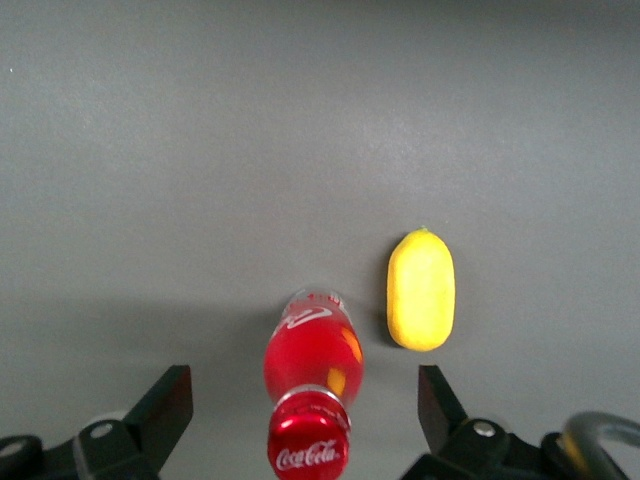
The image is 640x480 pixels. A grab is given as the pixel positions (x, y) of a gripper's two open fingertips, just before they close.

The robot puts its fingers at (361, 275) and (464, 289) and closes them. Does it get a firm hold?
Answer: Yes

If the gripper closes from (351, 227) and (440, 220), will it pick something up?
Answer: No

